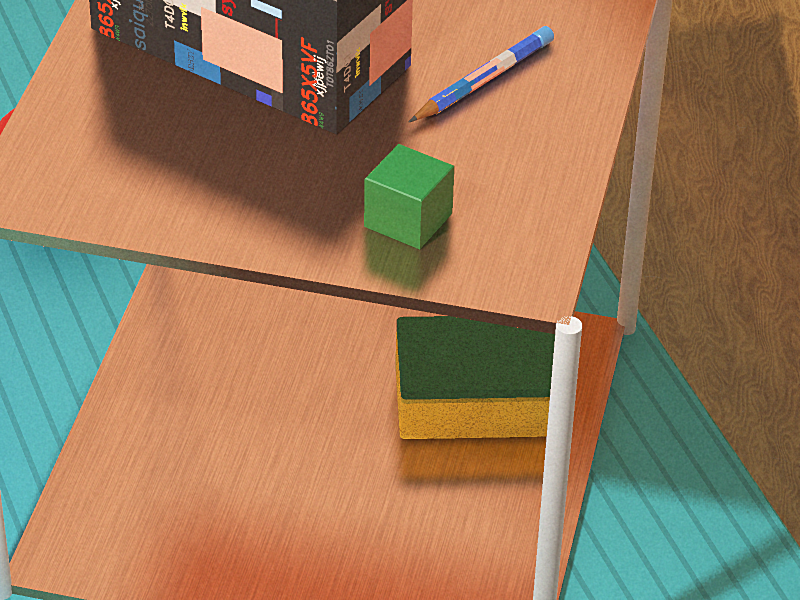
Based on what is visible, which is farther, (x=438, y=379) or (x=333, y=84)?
(x=438, y=379)

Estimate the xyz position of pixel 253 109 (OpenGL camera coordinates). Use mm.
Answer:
(-66, 86, -1161)

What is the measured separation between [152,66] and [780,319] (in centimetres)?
46.2

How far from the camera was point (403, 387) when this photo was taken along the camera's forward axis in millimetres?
1316

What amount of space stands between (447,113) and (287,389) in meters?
0.255

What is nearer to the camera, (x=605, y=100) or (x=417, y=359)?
(x=605, y=100)

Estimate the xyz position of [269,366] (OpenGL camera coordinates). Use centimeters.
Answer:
(-7.0, -3.6, -137.7)

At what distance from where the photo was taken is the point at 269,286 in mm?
1423

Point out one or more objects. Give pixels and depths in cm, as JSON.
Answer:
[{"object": "pencil", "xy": [485, 73], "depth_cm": 117.2}, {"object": "sponge", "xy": [471, 379], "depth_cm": 132.1}]

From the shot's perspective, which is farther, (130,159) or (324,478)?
(324,478)

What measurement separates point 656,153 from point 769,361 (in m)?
0.163

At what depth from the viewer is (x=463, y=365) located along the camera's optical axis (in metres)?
1.328

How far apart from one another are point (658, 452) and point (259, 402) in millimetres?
211

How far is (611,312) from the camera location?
1.423 metres

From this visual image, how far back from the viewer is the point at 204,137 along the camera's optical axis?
1.145m

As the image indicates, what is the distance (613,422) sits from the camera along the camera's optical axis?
1.360m

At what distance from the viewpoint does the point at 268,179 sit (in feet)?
3.690

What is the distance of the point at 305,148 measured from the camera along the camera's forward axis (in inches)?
44.92
